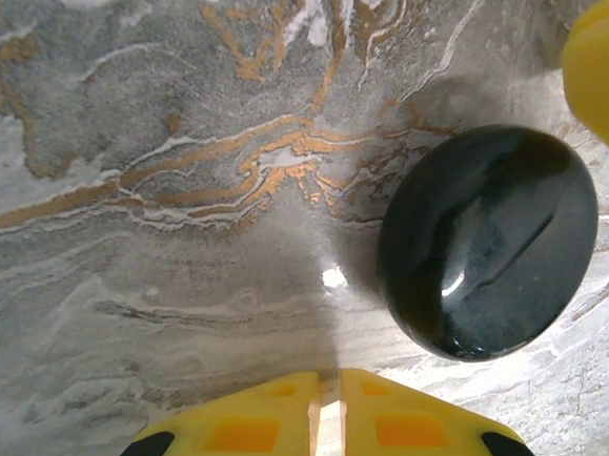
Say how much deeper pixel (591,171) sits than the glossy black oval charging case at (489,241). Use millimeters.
37 mm
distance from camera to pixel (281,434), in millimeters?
63 mm
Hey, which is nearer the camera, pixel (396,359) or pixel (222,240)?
pixel (222,240)
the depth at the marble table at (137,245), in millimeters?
69 mm
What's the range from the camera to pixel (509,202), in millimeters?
70 mm
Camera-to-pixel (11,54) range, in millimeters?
56 mm
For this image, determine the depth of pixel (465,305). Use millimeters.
73 mm
